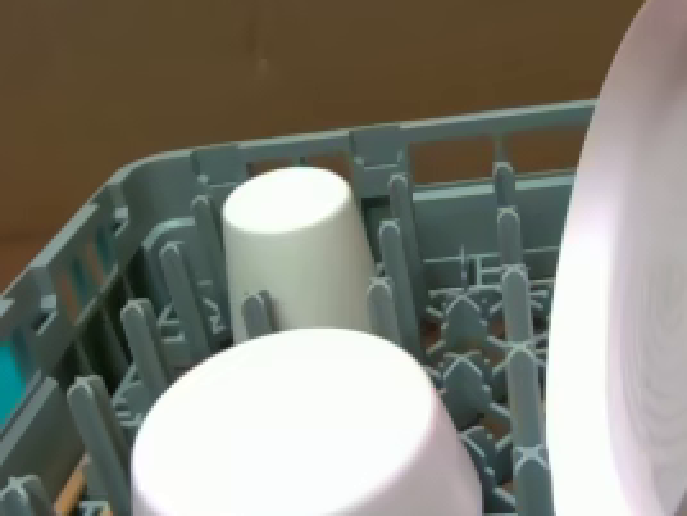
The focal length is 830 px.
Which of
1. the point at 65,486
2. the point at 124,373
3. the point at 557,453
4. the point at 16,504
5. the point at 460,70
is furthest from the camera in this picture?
the point at 460,70

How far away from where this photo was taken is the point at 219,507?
0.239 meters

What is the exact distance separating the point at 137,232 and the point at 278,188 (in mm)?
141

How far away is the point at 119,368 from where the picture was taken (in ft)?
1.425

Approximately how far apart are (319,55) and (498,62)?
0.126 m

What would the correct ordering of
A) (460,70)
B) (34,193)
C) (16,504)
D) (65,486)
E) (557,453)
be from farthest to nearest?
1. (34,193)
2. (460,70)
3. (65,486)
4. (557,453)
5. (16,504)

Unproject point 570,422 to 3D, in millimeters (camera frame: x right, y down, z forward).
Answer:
(86, 62, 312)

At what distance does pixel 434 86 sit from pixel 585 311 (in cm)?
29.0

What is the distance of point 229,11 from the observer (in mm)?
578

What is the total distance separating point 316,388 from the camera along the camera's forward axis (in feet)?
0.892

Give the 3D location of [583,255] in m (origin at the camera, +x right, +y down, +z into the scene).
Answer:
(0.099, -0.001, 0.338)

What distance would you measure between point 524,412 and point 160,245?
0.271 meters

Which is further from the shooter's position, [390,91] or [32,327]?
[390,91]

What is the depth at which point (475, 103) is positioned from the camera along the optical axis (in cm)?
58.5

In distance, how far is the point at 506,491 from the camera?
1.088 feet

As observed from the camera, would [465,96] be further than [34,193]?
No

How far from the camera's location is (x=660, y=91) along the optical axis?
0.959 ft

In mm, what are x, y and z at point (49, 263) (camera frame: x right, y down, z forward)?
(-133, 2, 387)

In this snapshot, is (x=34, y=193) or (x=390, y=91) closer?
(x=390, y=91)

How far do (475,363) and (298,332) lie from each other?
0.366ft

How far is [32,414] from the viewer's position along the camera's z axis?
354mm

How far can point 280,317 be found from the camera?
13.87 inches

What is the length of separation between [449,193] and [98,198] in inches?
7.52
